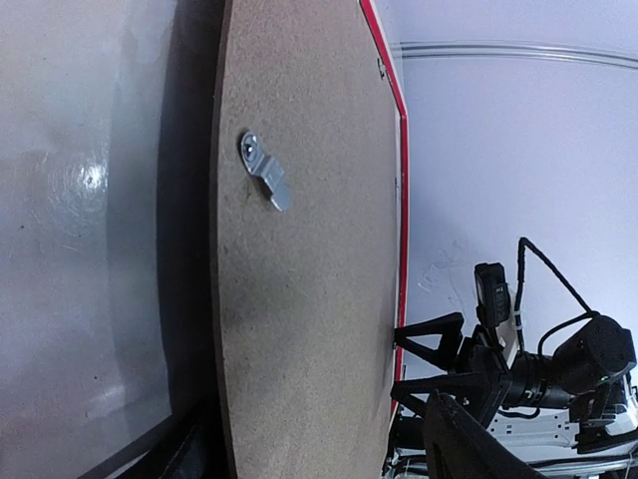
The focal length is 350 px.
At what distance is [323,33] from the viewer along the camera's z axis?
15.6 cm

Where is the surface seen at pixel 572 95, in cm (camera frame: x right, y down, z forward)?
(58.0, -33.2, 61.5)

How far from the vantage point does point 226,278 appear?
8.5 centimetres

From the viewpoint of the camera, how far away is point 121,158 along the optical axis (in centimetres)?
6.7

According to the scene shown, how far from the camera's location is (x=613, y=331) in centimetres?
23.6

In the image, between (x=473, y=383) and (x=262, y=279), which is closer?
(x=262, y=279)

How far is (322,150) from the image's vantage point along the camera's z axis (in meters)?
0.157

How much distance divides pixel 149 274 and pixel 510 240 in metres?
0.753

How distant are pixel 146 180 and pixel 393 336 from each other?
345 mm

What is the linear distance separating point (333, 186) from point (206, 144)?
0.088 m

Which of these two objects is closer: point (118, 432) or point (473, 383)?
point (118, 432)

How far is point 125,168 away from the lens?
0.223 feet

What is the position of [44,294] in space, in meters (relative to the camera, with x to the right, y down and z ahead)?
(-0.050, 0.010, 0.049)

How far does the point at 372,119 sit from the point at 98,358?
25.4cm

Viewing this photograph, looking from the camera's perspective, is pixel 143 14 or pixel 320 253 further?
pixel 320 253

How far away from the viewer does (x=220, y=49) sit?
0.265ft

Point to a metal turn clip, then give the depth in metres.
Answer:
[265,178], 0.104 metres

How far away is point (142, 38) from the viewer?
6.7cm
